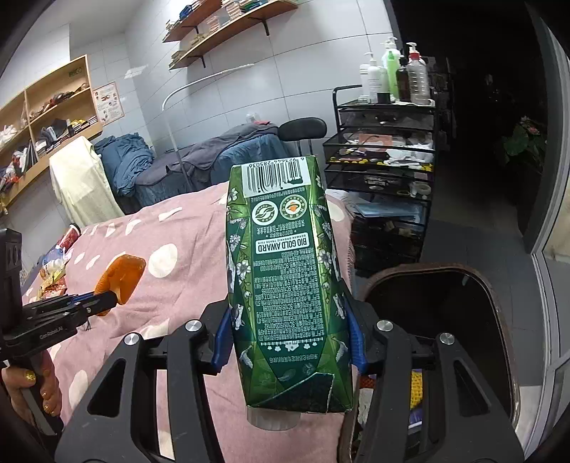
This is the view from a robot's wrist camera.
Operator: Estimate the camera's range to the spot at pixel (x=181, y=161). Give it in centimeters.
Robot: 93.3cm.
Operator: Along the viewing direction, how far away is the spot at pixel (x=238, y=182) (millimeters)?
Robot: 107mm.
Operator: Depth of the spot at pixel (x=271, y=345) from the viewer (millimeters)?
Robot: 80mm.
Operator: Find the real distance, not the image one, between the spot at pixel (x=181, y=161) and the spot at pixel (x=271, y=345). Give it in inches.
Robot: 42.0in.
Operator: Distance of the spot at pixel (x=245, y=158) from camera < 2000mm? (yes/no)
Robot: Yes.
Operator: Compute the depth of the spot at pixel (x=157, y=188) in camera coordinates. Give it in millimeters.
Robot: 1286mm.
